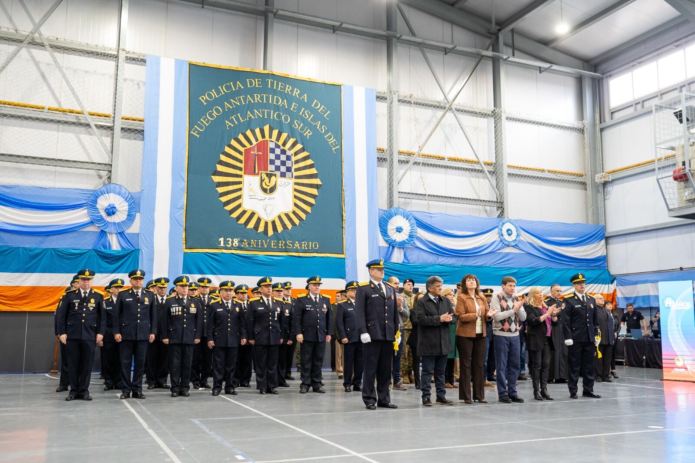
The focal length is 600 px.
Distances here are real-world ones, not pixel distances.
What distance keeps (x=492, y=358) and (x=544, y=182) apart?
9114mm

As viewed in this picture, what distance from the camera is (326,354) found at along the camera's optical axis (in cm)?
1444

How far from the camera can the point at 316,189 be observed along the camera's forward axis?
14398 millimetres

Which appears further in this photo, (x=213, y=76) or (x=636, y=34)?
(x=636, y=34)

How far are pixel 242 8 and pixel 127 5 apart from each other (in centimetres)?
271

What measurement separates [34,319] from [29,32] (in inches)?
242

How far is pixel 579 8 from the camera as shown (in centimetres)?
1658

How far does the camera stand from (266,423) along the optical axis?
568 centimetres

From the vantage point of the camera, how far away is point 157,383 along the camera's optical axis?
359 inches

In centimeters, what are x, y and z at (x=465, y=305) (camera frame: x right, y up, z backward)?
(145, -91, -743)

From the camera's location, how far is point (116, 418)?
5879 mm

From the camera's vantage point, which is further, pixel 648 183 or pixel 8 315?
pixel 648 183

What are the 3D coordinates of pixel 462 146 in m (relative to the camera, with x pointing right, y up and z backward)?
(3.30, 2.44, -17.30)

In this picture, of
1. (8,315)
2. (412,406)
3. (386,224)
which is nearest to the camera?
(412,406)

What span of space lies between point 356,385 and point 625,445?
15.7ft

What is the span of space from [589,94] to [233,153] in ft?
39.1

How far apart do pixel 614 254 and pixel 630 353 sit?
4.08 metres

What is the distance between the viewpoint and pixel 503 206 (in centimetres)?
1723

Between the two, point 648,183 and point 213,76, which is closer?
point 213,76

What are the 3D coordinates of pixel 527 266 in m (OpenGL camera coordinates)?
(5.11, -0.99, -17.06)

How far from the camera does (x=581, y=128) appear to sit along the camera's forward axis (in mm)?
19141

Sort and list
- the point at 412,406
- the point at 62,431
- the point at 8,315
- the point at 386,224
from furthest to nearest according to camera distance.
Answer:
the point at 386,224 → the point at 8,315 → the point at 412,406 → the point at 62,431

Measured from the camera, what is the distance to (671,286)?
37.6 feet
